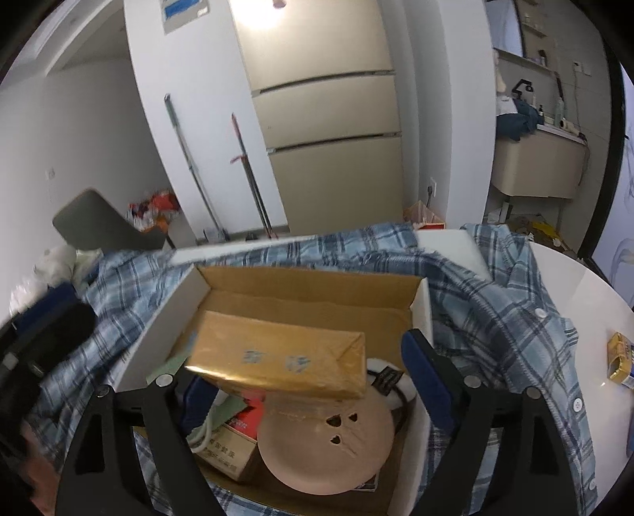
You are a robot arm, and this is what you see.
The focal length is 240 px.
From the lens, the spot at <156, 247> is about 110.7 centimeters away.
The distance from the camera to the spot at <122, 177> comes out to 211.2 centimeters.
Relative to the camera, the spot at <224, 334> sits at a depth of 8.9 centimeters.
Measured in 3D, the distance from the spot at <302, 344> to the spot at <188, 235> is 225.9 centimeters.
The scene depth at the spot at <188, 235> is 200.1 centimeters.
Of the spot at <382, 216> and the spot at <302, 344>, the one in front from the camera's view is the spot at <302, 344>.
